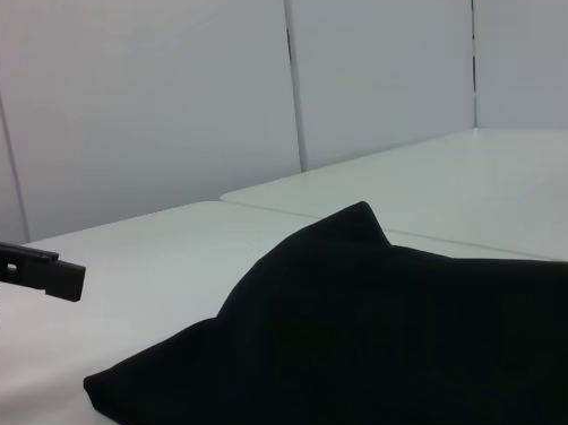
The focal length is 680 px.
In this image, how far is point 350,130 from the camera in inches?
43.43

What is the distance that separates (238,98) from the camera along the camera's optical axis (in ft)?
3.253

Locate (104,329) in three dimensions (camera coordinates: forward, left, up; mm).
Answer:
(497, 128, -84)

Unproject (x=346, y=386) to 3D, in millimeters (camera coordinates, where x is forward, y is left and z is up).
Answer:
(370, -34, -93)

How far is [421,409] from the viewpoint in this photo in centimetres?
33.8

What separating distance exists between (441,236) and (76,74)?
20.38 inches

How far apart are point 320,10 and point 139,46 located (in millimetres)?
288

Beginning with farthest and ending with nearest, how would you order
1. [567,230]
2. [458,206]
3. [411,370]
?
[458,206], [567,230], [411,370]

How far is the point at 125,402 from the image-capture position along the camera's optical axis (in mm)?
379

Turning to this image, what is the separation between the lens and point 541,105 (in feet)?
3.720

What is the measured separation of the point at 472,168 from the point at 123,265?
1.631ft

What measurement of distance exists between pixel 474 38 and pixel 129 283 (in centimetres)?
84.7

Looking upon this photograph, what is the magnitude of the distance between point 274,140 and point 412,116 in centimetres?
27.4

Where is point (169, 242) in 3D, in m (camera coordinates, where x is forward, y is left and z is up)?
(0.718, 0.119, -0.031)

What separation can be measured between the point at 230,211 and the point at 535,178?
372 mm

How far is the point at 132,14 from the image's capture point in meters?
0.896

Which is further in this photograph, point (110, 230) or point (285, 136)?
point (285, 136)

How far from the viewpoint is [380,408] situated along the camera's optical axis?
0.343 meters

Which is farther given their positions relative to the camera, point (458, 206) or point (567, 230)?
point (458, 206)

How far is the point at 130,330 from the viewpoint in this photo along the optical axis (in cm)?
48.8

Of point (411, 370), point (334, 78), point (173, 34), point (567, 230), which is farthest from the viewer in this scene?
point (334, 78)

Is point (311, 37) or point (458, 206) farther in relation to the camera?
point (311, 37)

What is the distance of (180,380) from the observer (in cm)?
39.9
